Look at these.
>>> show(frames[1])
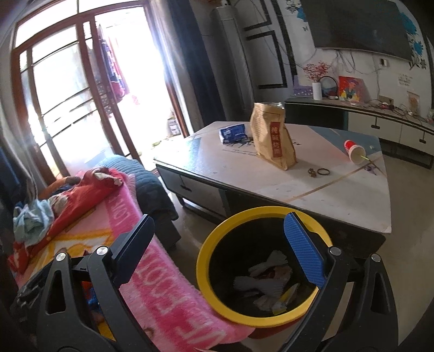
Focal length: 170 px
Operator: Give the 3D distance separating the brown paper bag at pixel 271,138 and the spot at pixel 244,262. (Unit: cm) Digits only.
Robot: 43.6
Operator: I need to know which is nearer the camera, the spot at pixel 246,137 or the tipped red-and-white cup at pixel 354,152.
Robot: tipped red-and-white cup at pixel 354,152
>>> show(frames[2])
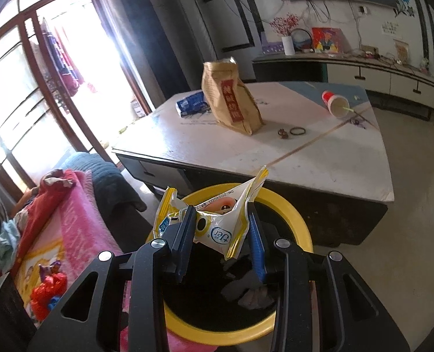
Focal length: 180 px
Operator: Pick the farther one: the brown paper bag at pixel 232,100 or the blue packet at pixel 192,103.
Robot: blue packet
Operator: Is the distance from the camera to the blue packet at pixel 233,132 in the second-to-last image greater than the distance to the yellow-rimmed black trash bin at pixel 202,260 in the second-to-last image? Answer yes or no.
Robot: Yes
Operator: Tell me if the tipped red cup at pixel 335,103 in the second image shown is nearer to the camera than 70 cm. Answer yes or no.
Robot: Yes
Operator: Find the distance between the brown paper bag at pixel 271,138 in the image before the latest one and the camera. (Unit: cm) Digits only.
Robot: 58.5
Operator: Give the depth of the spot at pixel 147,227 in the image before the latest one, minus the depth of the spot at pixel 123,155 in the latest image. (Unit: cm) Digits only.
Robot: -78.1
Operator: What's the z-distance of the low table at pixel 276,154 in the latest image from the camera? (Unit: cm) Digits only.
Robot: 46.6
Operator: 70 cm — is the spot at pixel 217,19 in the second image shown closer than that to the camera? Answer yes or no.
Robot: No
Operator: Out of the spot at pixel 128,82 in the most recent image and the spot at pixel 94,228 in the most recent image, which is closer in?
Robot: spot at pixel 94,228 in the most recent image
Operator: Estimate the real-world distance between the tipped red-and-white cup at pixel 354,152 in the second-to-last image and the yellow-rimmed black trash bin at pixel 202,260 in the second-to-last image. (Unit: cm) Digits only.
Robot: 66.8
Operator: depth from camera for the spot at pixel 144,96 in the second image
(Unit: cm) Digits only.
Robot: 169.5
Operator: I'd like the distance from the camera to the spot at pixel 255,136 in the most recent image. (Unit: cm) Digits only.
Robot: 55.7
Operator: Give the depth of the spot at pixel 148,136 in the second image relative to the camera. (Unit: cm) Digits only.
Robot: 86.1
